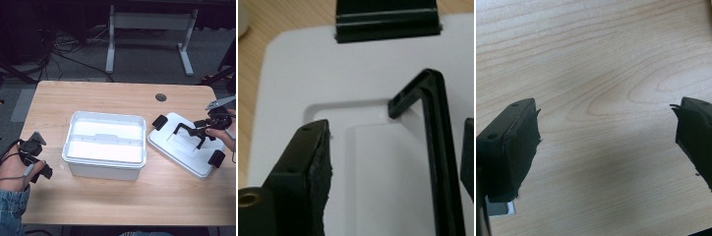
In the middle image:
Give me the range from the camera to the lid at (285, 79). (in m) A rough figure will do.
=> I'd estimate 0.20 m.
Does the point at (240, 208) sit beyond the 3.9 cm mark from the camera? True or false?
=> true
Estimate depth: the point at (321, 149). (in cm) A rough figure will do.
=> Looks like 9 cm.
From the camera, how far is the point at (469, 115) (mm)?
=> The camera is 177 mm from the point at (469, 115).
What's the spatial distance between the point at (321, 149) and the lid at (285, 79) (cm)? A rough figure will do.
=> approx 12 cm
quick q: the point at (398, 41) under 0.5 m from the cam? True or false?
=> true
